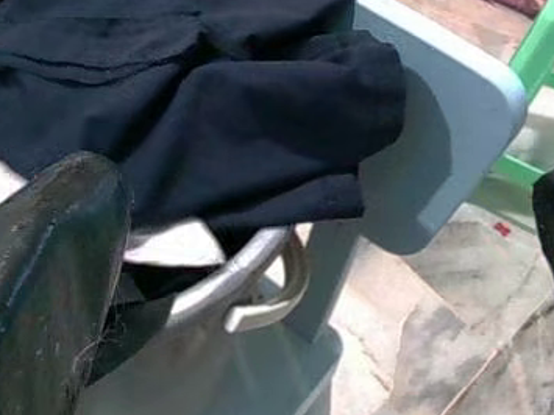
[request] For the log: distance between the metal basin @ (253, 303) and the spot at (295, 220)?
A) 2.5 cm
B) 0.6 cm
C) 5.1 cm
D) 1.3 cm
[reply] C
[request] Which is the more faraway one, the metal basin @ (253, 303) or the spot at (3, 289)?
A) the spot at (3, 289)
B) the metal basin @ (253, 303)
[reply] B
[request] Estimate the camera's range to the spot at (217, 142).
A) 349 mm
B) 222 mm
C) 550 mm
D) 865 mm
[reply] A
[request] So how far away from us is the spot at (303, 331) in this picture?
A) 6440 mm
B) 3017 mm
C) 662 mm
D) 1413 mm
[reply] C
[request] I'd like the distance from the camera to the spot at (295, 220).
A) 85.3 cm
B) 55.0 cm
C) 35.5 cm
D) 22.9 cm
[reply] C
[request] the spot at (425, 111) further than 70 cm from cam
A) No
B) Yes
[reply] A
